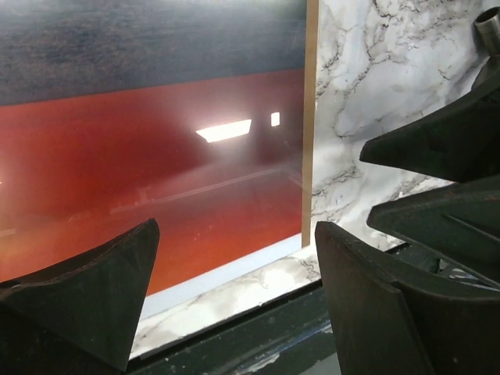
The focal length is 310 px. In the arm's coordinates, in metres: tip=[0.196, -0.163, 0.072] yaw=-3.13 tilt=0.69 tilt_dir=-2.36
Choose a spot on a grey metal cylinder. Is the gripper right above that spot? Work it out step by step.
Grey metal cylinder: pixel (487, 23)
Going straight down, the gripper lands at: (195, 189)
Gap right in the picture: about 0.269 m
Gap up in the picture: about 0.104 m
Picture right, in the arm's axes = (cos(yaw), sin(yaw)) = (cos(-3.13), sin(-3.13)) = (-1.000, -0.012)
Picture up, in the arm's axes = (-sin(yaw), cos(yaw)) = (0.012, -1.000)
Move = gap right * picture right + gap up * picture up = 0.269 * (-1.000, -0.012) + 0.104 * (0.012, -1.000) = (-0.268, -0.107) m
Target = tip + move = (0.196, -0.163) + (-0.268, -0.107) = (-0.072, -0.270) m
Length of the move = sqrt((-0.268)^2 + (-0.107)^2) = 0.289 m
Lined up (within 0.02 m)? 0.289 >= 0.02, so no
